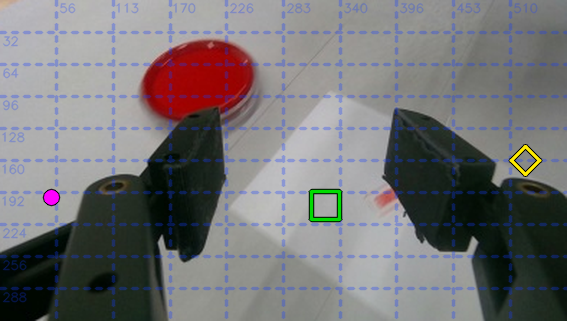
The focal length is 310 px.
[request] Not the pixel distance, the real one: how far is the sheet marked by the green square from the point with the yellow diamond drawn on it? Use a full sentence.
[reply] The actual distance between the sheet marked by the green square and the point with the yellow diamond drawn on it is close to 11.7 cm.
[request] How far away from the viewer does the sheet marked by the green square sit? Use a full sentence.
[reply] From the lens, the sheet marked by the green square is about 16.8 cm away.
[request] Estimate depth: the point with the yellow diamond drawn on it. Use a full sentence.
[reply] From where the picture was taken, the point with the yellow diamond drawn on it is about 17.4 cm away.
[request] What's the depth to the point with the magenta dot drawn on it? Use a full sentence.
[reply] The point with the magenta dot drawn on it has a depth from the camera of 18.2 cm.
